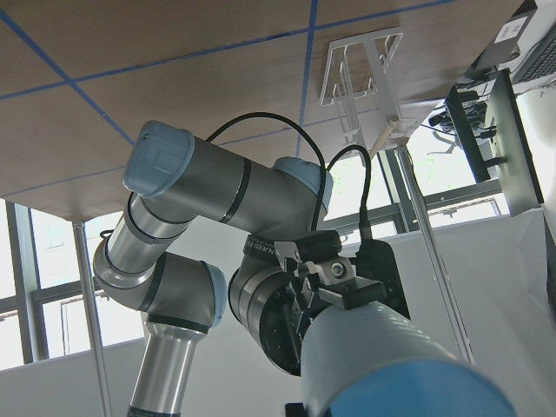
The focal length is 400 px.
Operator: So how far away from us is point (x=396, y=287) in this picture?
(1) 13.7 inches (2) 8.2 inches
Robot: 1
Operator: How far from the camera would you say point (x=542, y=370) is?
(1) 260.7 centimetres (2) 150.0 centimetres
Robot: 1
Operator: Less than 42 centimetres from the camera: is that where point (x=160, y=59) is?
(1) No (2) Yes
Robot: 1
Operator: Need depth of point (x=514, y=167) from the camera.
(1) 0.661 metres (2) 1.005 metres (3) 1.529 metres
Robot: 2
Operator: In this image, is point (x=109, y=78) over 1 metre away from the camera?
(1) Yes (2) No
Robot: 2
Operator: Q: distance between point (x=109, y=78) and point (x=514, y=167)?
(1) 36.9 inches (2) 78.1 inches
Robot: 1
